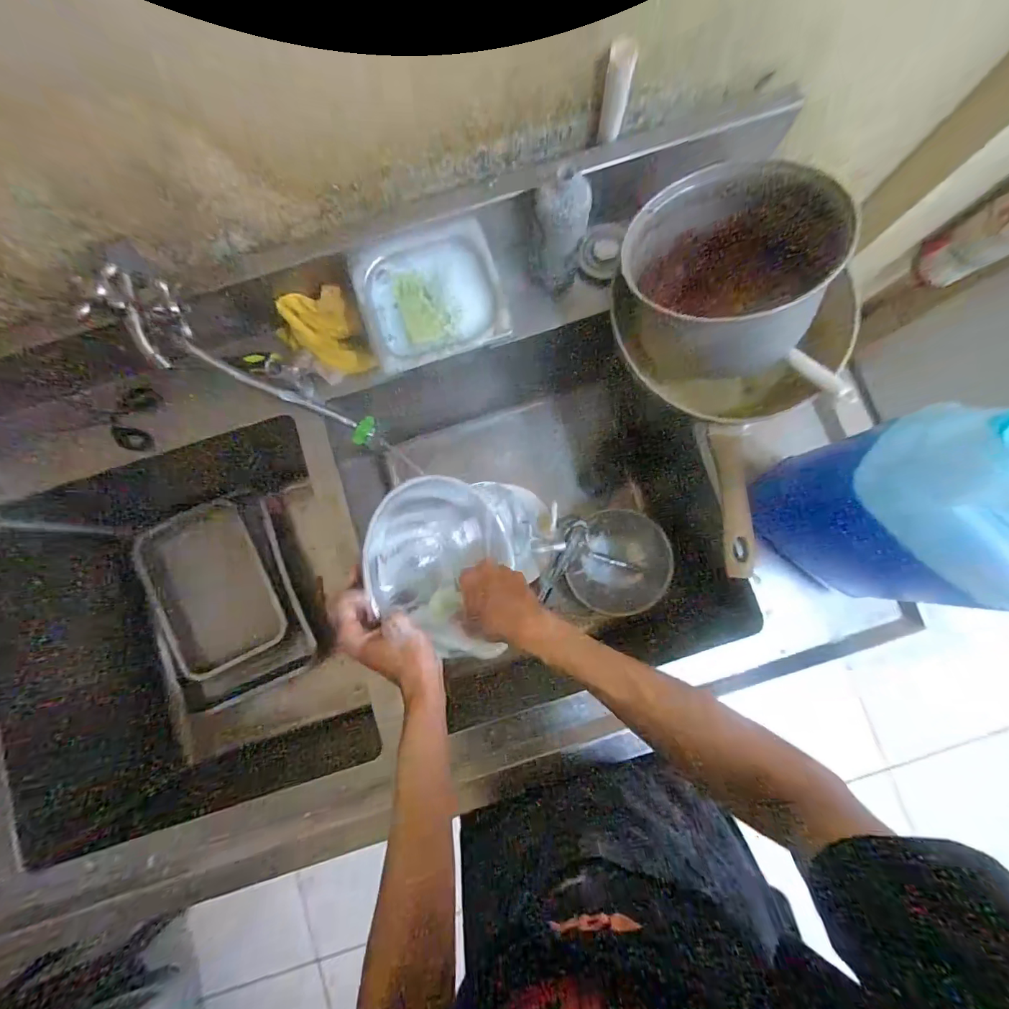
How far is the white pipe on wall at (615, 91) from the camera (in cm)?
50.4
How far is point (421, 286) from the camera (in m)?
0.546
